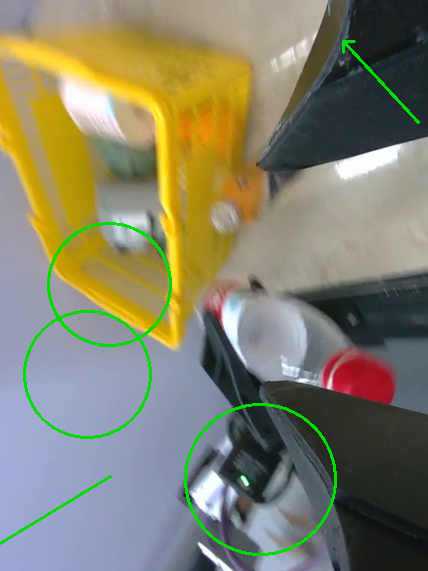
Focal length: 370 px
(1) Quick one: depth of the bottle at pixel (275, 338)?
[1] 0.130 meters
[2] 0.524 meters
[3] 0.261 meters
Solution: [3] 0.261 meters
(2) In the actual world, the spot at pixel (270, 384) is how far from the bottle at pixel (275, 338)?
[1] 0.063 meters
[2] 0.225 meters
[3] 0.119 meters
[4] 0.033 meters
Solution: [3] 0.119 meters
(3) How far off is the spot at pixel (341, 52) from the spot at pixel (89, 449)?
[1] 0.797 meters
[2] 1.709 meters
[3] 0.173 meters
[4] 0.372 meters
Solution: [1] 0.797 meters
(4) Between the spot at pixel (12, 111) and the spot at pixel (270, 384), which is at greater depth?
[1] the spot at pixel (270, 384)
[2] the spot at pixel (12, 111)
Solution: [2] the spot at pixel (12, 111)
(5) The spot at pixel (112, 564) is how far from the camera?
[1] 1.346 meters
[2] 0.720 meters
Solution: [2] 0.720 meters
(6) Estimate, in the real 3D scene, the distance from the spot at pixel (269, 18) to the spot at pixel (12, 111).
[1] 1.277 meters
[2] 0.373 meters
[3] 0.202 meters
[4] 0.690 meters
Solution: [2] 0.373 meters
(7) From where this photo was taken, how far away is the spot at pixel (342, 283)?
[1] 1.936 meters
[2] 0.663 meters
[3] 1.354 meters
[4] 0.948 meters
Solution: [2] 0.663 meters
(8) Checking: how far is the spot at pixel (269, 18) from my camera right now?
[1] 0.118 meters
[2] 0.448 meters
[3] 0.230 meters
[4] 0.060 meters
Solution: [2] 0.448 meters
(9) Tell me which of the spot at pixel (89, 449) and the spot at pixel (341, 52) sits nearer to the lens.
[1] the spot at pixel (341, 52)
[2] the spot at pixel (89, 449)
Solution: [1] the spot at pixel (341, 52)
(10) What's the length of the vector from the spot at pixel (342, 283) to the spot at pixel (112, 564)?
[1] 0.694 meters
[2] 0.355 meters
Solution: [1] 0.694 meters
